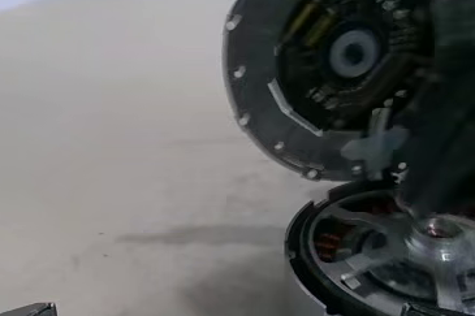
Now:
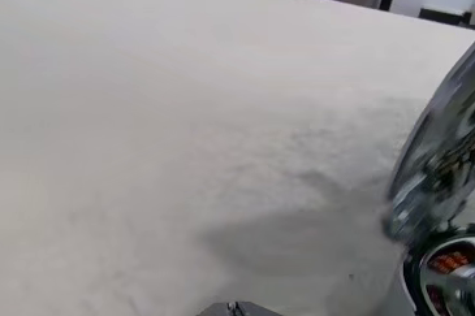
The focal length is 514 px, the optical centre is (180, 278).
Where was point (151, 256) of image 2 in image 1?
[156, 292]
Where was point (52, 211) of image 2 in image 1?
[58, 261]
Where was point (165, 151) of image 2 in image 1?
[166, 179]
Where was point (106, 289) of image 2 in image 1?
out of view
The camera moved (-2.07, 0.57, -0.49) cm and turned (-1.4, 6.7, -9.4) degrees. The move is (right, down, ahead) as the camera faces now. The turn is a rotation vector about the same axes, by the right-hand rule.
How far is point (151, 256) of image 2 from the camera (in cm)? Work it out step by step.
Match in image 1: (156, 292)
Lens distortion: small
Corrected for the turn = (156, 292) rotated by (1.4, -6.7, 9.4) degrees = (94, 270)
Disparity in x = 94 - 151 = -57 px
Pixels from centre = 94 - 180 = -86 px
Depth = (focal length * move right - pixels from centre * move ahead) / disparity = (514 * (-2.07) - (-86) * (-0.49)) / (-57) = (-1063.98 - 42.14) / (-57) = -1106.12 / (-57) = 19.4 cm
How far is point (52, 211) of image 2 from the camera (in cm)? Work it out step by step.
Match in image 1: (58, 261)
Lens distortion: small
Corrected for the turn = (58, 261) rotated by (1.4, -6.7, 9.4) degrees = (-2, 222)
Disparity in x = -2 - 52 = -54 px
Pixels from centre = -2 - 180 = -182 px
Depth = (focal length * move right - pixels from centre * move ahead) / disparity = (514 * (-2.07) - (-182) * (-0.49)) / (-54) = (-1063.98 - 89.18) / (-54) = -1153.16 / (-54) = 21.4 cm
